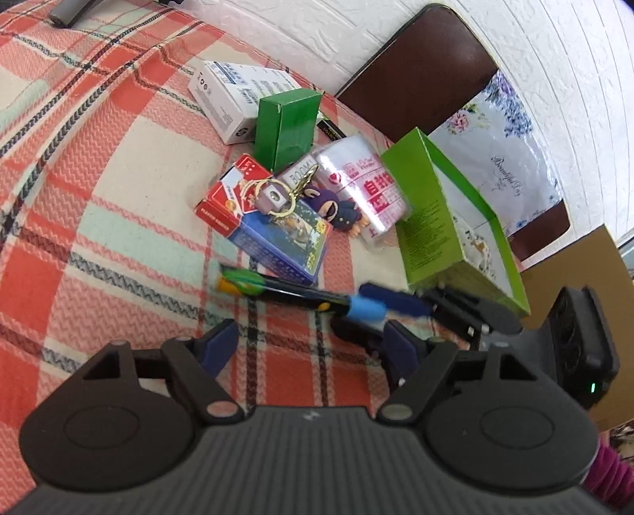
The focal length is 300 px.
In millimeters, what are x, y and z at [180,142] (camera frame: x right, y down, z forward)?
(-91, -80, 184)

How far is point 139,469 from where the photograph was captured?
1.50 inches

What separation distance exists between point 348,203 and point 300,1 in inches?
12.96

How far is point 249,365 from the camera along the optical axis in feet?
0.495

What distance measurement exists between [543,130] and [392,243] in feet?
1.725

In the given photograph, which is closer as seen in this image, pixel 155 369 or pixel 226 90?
pixel 155 369

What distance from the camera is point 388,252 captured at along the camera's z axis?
0.938 ft

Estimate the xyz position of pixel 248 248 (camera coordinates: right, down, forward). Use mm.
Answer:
(-37, -5, 179)

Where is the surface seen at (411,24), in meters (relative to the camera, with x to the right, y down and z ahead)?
(0.153, -0.344, 0.319)

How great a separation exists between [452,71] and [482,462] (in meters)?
0.515

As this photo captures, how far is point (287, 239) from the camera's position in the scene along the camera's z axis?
0.188m

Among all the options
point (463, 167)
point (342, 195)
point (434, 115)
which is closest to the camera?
point (342, 195)

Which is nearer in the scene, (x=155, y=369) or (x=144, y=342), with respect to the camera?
(x=155, y=369)

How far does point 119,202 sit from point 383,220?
8.18 inches

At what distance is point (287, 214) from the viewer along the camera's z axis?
0.190m

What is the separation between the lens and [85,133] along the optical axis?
0.135 meters

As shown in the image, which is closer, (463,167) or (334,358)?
(334,358)

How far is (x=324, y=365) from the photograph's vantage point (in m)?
0.181

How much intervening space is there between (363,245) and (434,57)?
348 millimetres

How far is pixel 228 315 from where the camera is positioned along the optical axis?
0.156m

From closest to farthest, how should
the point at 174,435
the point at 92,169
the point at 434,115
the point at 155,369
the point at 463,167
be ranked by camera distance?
1. the point at 174,435
2. the point at 155,369
3. the point at 92,169
4. the point at 434,115
5. the point at 463,167

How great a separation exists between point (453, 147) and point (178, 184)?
0.514 m

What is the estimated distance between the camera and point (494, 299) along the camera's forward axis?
0.306m
